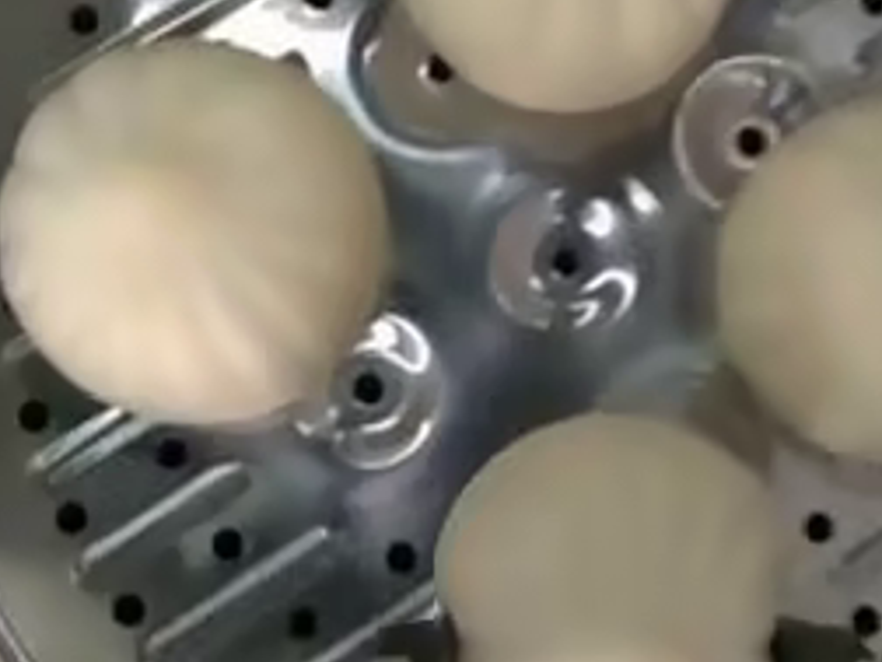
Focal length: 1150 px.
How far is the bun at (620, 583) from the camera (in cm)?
22.4
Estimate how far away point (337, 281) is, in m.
0.219
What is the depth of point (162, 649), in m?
0.244
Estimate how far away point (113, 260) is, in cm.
20.7
